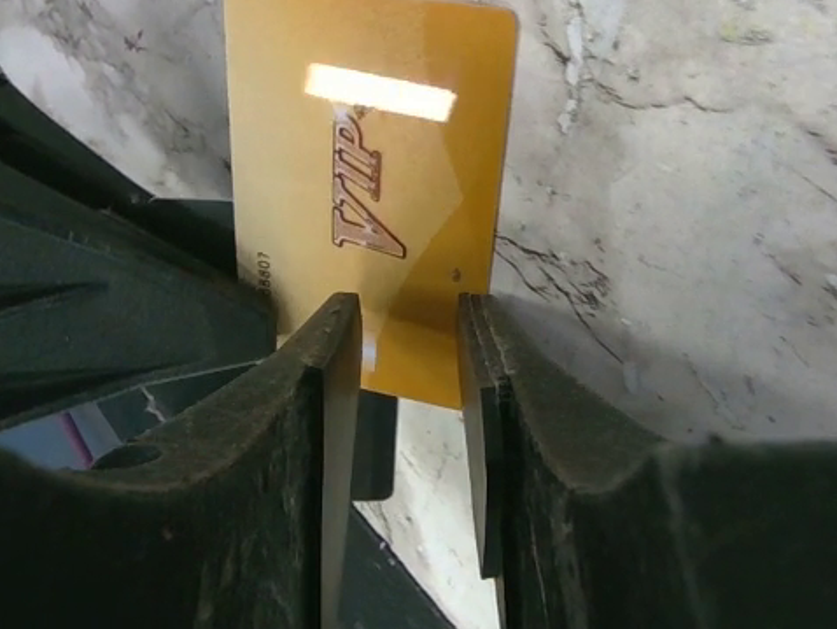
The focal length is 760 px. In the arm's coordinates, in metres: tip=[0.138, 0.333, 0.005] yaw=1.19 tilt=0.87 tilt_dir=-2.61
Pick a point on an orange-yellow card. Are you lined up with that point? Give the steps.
Orange-yellow card: at (370, 74)
Going straight down, the gripper lands at: (432, 299)
Gap right in the image ≈ -0.010 m
Gap up in the image ≈ 0.044 m
Image right, in the arm's axes = (cos(yaw), sin(yaw)) = (cos(1.19), sin(1.19)) = (0.372, 0.928)
Image up, in the arm's axes = (-sin(yaw), cos(yaw)) = (-0.928, 0.372)
Move = gap right · image right + gap up · image up = -0.010 · (0.372, 0.928) + 0.044 · (-0.928, 0.372) = (-0.045, 0.007) m
Target = tip + move = (0.138, 0.333) + (-0.045, 0.007) = (0.093, 0.340) m
Distance to move = √((-0.045)² + 0.007²) = 0.046 m
Lined up (within 0.02 m)? 0.046 ≥ 0.02, so no
